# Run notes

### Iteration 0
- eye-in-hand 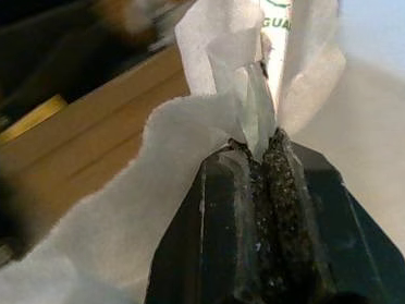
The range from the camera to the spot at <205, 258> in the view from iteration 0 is 6.3 cm.
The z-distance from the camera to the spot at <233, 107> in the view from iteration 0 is 9.6 cm.

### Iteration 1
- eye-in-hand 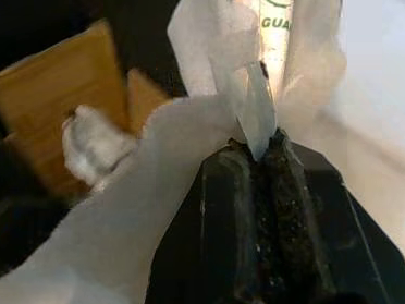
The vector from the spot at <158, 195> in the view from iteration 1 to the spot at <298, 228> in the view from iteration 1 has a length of 3.8 cm.
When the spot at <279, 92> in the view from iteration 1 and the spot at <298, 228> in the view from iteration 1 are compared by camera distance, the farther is the spot at <279, 92> in the view from iteration 1.
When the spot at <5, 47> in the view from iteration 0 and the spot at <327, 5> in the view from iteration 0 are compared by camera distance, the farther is the spot at <5, 47> in the view from iteration 0.
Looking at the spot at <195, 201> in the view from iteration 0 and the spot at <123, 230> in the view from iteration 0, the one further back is the spot at <123, 230> in the view from iteration 0.
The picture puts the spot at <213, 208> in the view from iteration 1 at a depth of 6.9 cm.
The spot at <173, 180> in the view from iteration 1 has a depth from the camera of 9.5 cm.
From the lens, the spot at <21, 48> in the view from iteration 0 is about 78.4 cm away.
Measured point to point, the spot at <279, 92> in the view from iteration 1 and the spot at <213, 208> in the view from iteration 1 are 4.4 cm apart.
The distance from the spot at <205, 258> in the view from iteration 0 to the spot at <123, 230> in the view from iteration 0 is 3.8 cm.
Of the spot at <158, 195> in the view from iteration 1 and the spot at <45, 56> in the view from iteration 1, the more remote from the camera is the spot at <45, 56> in the view from iteration 1.
